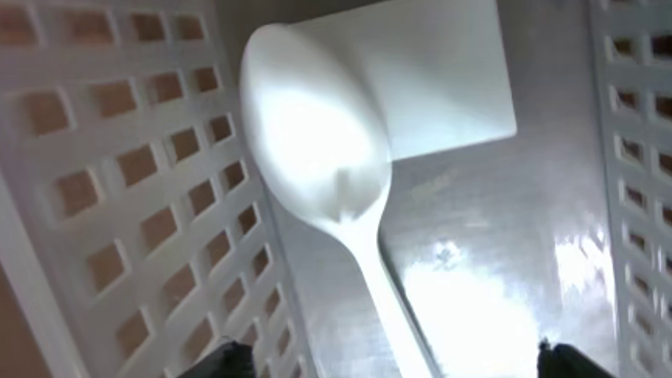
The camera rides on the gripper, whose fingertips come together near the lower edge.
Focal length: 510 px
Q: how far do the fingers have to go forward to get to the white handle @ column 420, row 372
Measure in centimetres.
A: 6.0 cm
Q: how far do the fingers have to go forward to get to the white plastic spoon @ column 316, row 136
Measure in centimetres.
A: 6.1 cm
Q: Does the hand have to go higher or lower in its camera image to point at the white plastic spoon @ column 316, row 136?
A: up
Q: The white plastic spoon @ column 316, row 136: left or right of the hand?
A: left
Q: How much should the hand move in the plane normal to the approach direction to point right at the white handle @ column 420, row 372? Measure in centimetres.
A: right 1.1 cm, down 6.2 cm
